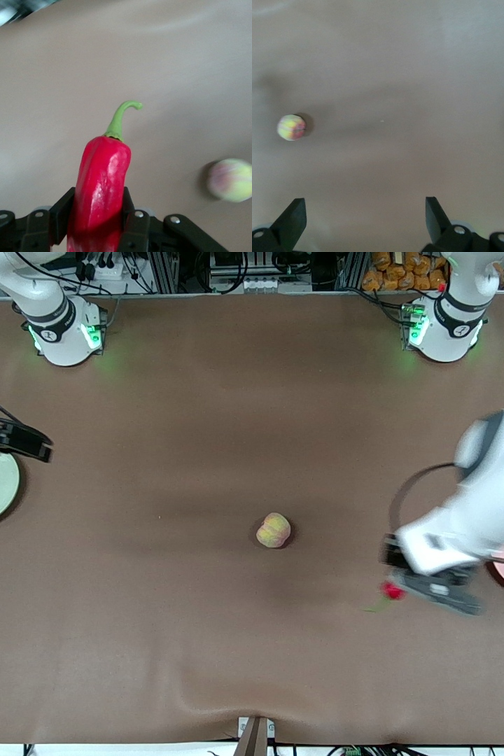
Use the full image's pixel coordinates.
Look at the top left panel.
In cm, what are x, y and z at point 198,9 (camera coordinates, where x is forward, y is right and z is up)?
(44.0, 15.1, 24.5)

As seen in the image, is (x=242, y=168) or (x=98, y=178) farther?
(x=242, y=168)

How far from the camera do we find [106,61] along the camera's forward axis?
0.408 metres

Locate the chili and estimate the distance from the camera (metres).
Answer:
(98, 184), 0.117 metres

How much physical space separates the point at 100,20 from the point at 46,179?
335 mm

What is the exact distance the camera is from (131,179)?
0.414 m

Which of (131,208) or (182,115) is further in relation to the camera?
(182,115)

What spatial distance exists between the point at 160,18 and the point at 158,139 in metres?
0.251

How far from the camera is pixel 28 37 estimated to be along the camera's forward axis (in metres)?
0.384

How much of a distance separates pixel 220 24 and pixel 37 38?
15.07 inches

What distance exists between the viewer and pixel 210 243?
9.5cm

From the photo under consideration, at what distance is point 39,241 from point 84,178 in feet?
0.146

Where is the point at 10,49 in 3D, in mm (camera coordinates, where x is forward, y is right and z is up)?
(378, -224, 149)

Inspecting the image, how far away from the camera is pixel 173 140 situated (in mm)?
429

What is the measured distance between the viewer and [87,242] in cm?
11.1

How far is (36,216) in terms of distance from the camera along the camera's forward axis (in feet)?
0.355

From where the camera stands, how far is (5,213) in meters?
0.106
